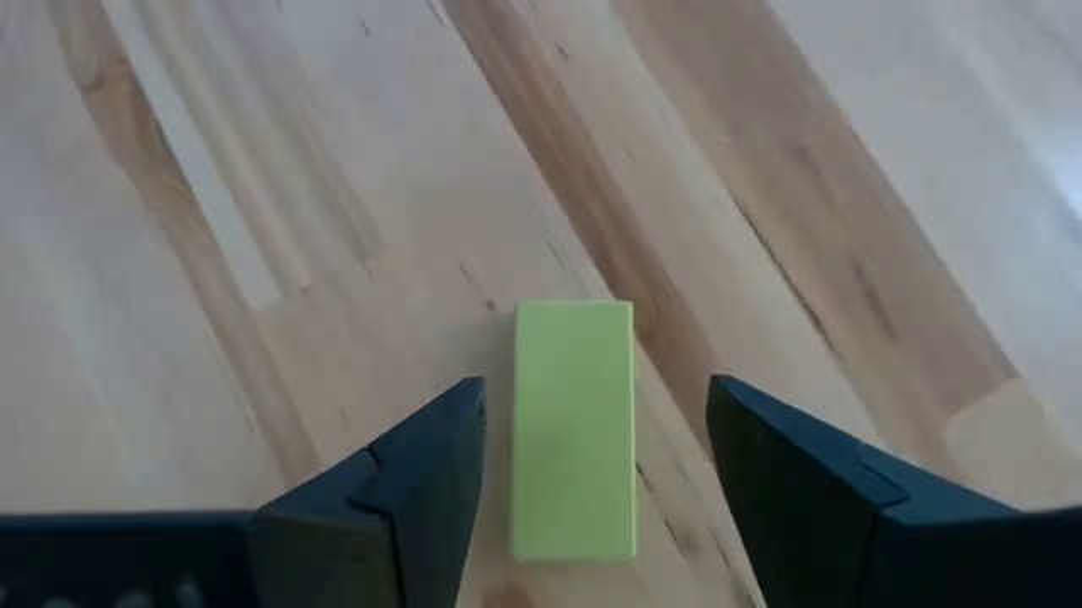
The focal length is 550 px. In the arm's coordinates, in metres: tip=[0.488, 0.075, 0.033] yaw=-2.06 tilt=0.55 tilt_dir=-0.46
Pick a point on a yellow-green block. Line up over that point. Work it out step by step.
Yellow-green block: at (575, 428)
Spot straight below the gripper: (598, 402)
Error right in the picture ~ -0.006 m
Error up in the picture ~ -0.006 m
Picture right, in the arm's axes = (cos(yaw), sin(yaw)) = (cos(-2.06), sin(-2.06)) = (-0.470, -0.883)
Picture up, in the arm's axes = (-sin(yaw), cos(yaw)) = (0.883, -0.470)
Move = error right * picture right + error up * picture up = -0.006 * (-0.470, -0.883) + (-0.006) * (0.883, -0.470) = (-0.002, 0.008) m
Target = tip + move = (0.488, 0.075) + (-0.002, 0.008) = (0.486, 0.083) m
Distance to move = sqrt((-0.002)**2 + 0.008**2) = 0.008 m
Already lined up (within 0.02 m)? 0.008 < 0.02, so yes
